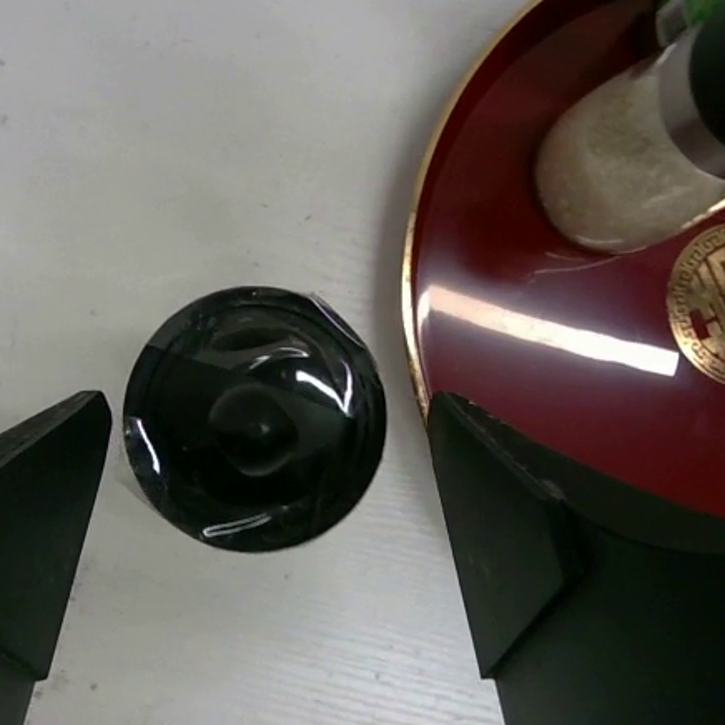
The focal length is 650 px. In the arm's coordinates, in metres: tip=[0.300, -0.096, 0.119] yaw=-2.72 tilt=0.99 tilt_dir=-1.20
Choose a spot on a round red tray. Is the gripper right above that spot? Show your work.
Round red tray: at (670, 366)
Spot straight below the gripper: (266, 407)
Error right in the image ≈ 0.170 m
Error up in the image ≈ 0.016 m
Image right, in the arm's axes = (cos(yaw), sin(yaw)) = (cos(-2.72), sin(-2.72)) = (-0.912, -0.409)
Image up, in the arm's axes = (-sin(yaw), cos(yaw)) = (0.409, -0.912)
Move = error right × image right + error up × image up = 0.170 × (-0.912, -0.409) + 0.016 × (0.409, -0.912) = (-0.148, -0.084) m
Target = tip + move = (0.300, -0.096) + (-0.148, -0.084) = (0.152, -0.180) m
Distance to move = √((-0.148)² + (-0.084)²) = 0.170 m
Lined up (within 0.02 m)? 0.170 ≥ 0.02, so no
